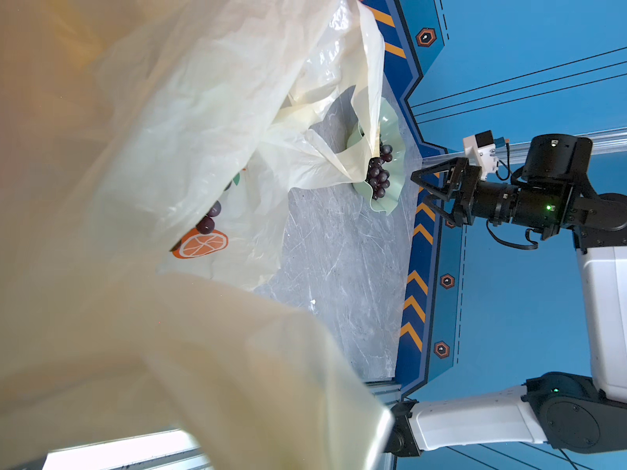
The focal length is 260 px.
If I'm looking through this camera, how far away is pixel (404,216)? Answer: About 81.8 centimetres.
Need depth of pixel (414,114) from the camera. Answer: About 82.6 centimetres.
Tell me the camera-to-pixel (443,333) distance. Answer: About 80.2 centimetres.
